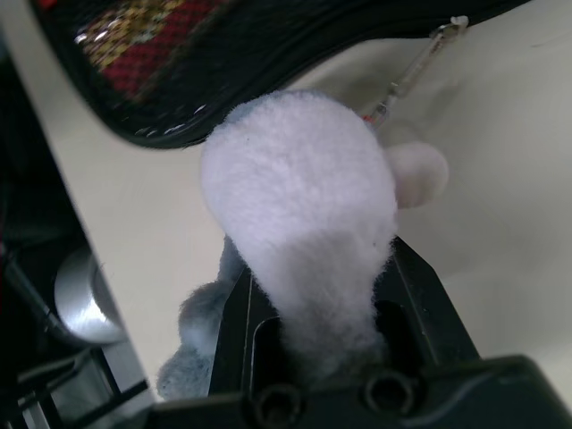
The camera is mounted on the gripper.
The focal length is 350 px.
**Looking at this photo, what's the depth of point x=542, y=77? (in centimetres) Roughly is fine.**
Depth: 13 cm.

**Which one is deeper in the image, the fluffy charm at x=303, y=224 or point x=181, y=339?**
Point x=181, y=339.

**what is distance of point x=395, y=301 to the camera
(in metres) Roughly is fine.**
0.06 m.

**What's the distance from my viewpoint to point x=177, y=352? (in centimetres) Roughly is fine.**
Approximately 8 cm.

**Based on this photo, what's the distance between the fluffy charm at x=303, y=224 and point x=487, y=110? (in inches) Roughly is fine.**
It comes to 5 in.

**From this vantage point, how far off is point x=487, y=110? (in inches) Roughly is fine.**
5 in from the camera.

